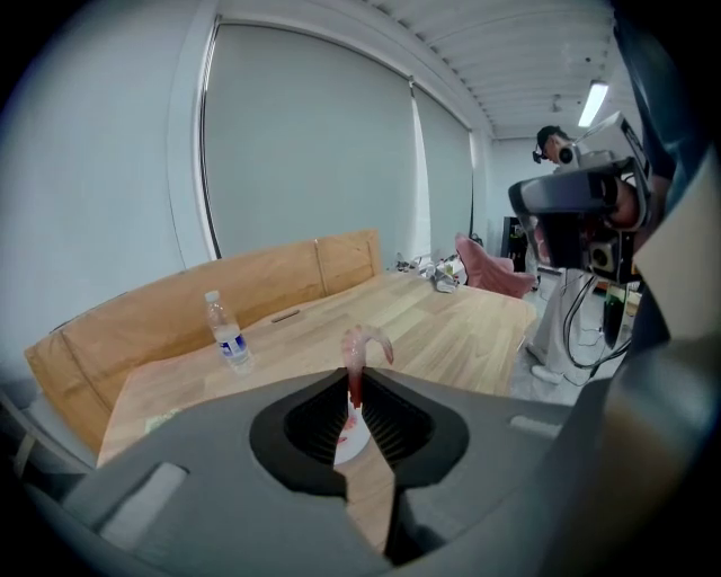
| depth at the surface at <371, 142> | 109 cm. |
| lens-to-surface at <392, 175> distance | 131 cm. |
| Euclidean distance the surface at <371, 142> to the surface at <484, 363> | 152 cm. |
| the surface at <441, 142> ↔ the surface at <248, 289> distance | 259 cm. |
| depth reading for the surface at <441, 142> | 166 cm. |
